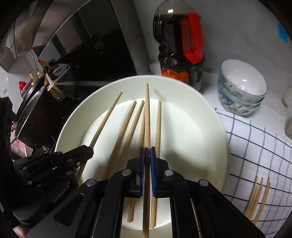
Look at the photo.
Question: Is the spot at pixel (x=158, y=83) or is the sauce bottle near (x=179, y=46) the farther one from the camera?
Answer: The spot at pixel (x=158, y=83)

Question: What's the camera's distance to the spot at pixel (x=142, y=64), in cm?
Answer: 29.1 cm

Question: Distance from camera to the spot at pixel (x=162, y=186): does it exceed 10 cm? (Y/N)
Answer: N

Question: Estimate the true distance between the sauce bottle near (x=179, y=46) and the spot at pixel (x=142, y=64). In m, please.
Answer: 0.156 m

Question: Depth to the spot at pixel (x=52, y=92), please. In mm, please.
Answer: 740 mm

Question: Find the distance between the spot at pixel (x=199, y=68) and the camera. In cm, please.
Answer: 18.1 cm

